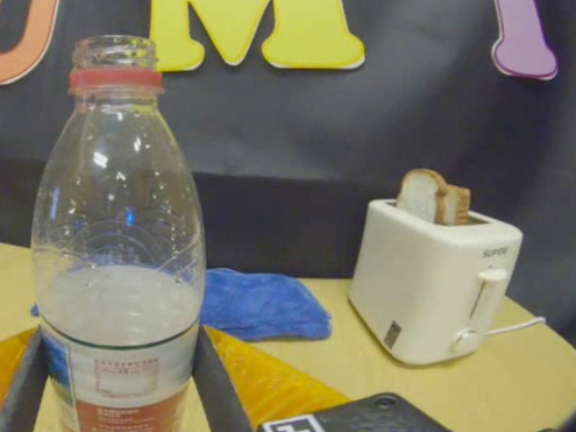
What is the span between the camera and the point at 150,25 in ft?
1.437

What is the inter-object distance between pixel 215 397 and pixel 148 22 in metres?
0.528

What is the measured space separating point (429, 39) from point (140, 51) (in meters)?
0.469

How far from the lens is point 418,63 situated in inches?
17.40

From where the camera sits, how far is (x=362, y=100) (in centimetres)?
45.7

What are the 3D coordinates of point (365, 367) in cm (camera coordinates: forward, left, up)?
(35.6, -9.6, -17.2)

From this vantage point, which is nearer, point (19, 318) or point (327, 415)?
point (327, 415)

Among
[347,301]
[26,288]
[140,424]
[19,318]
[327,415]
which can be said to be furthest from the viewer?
[347,301]

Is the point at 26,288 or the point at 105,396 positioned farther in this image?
the point at 26,288

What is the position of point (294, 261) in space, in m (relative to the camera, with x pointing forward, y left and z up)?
(0.531, -0.013, -0.072)

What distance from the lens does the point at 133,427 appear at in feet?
0.358

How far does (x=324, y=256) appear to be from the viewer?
0.530 meters

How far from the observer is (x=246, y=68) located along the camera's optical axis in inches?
17.69

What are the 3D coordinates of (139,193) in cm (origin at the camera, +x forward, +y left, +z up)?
(9.4, 4.0, 0.7)

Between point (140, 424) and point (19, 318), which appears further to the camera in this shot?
point (19, 318)

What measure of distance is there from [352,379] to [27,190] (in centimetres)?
55.6

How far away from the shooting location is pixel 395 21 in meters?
0.432

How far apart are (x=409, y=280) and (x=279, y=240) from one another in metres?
0.209

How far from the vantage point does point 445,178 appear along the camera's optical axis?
0.487 meters

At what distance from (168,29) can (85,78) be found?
0.440m

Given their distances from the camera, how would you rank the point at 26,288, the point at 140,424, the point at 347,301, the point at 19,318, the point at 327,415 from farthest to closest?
the point at 347,301 > the point at 26,288 > the point at 19,318 > the point at 140,424 > the point at 327,415

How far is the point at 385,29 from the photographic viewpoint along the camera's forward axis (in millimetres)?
436

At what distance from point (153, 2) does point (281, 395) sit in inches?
21.72
